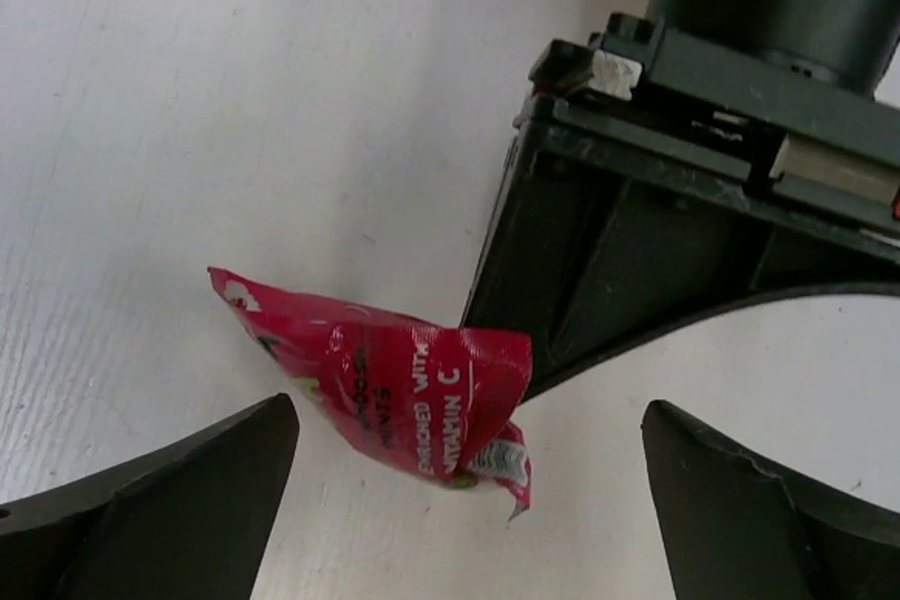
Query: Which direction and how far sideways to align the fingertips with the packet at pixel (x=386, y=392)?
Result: 1.8 centimetres to the left
